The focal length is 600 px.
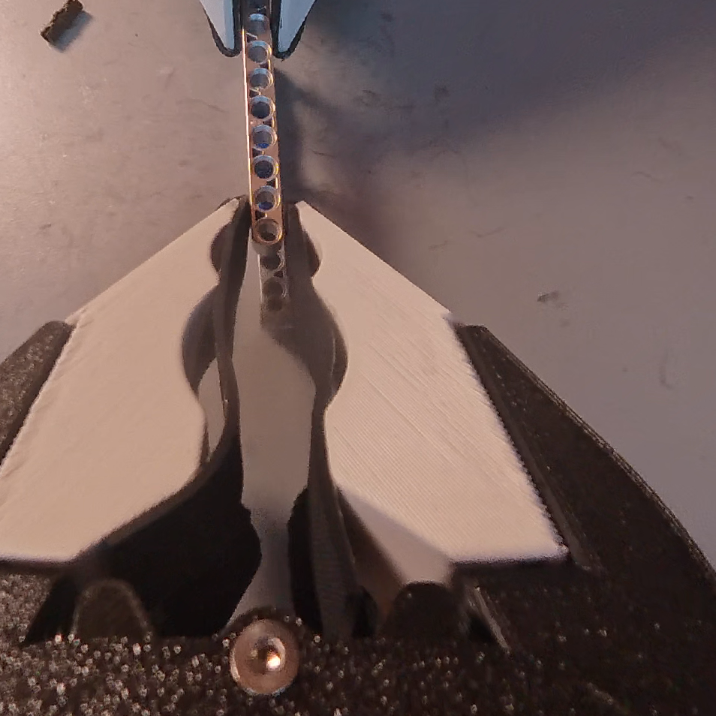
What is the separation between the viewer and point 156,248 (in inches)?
6.40

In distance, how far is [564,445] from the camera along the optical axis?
0.275 feet

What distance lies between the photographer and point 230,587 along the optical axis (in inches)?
6.02

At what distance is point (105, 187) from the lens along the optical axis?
0.534ft

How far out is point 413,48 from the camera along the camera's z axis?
7.07 inches

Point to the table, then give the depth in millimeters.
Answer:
(531,99), 181 millimeters

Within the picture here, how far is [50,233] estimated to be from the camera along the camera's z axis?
0.522 feet

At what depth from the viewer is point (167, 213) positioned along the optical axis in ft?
0.54

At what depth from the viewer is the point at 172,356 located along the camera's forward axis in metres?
0.09
